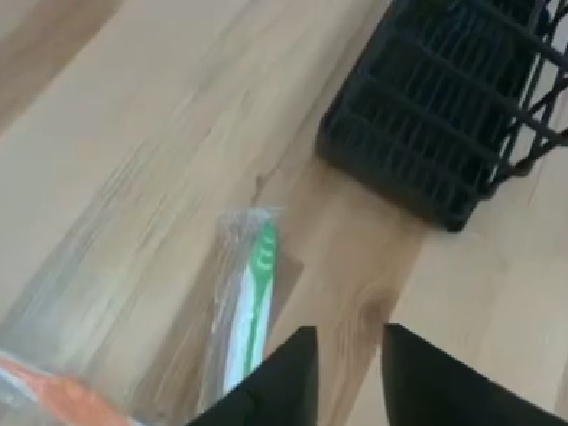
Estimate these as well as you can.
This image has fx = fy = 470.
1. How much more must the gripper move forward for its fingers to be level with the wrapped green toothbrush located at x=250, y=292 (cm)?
7.2 cm
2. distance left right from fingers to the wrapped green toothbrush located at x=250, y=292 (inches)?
left 1.3 in
